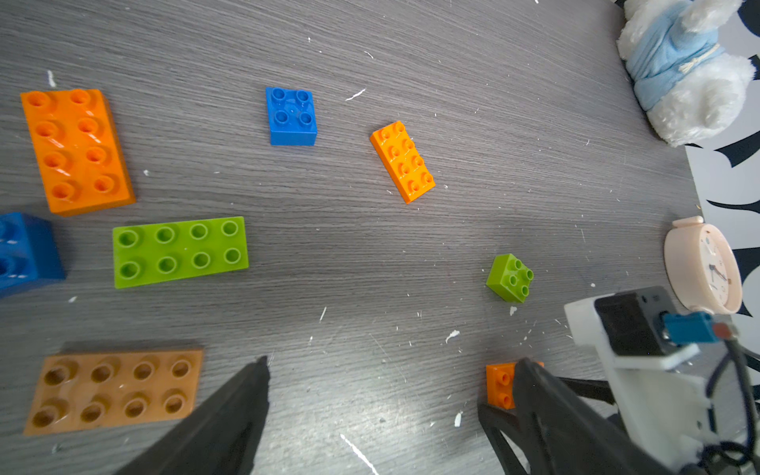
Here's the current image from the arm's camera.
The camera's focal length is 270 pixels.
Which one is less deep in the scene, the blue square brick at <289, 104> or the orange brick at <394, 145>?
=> the blue square brick
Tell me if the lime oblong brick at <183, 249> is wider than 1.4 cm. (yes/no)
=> yes
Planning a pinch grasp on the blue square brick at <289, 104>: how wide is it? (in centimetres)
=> about 3.0 cm
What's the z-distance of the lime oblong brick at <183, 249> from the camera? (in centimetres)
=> about 15.4 cm
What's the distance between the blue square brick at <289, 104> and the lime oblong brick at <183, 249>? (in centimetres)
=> about 11.1 cm
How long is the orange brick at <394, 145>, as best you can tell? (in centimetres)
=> about 6.2 cm
